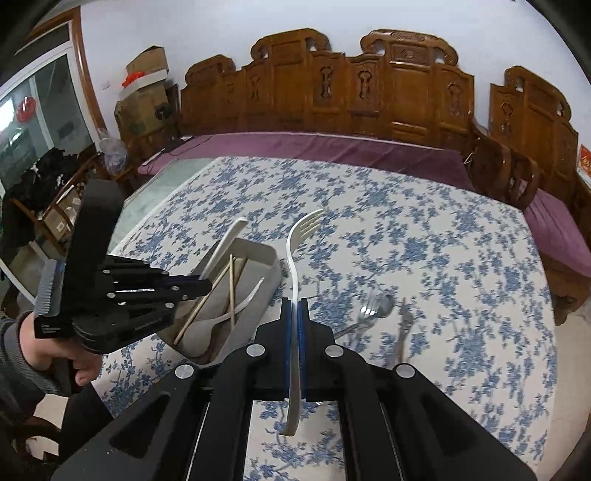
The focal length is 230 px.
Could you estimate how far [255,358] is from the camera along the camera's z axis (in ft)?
0.244

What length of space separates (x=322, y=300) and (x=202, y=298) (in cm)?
20.1

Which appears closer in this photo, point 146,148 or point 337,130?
point 337,130

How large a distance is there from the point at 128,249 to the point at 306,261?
0.480 metres

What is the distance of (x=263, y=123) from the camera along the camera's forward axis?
1.323 metres

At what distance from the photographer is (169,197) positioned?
25.72 inches

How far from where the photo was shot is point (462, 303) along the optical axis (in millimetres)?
291

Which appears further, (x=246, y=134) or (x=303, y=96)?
(x=246, y=134)

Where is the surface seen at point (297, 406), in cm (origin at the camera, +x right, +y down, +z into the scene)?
(0.1, 7.3, 8.8)

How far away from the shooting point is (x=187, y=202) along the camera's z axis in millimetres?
607

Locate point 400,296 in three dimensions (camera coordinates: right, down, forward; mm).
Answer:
(165, 73, 323)

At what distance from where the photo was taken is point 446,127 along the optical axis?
2.778 feet

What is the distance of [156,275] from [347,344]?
0.822 ft

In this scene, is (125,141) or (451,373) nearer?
(451,373)

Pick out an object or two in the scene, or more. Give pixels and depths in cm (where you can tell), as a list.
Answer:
- white spoon [197, 338]: 31.0 cm
- metal spoon [382, 306]: 31.7 cm
- white plastic fork [296, 266]

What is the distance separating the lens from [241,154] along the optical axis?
1.093m

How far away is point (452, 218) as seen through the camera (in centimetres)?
42.5

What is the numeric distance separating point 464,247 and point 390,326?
24.4 centimetres
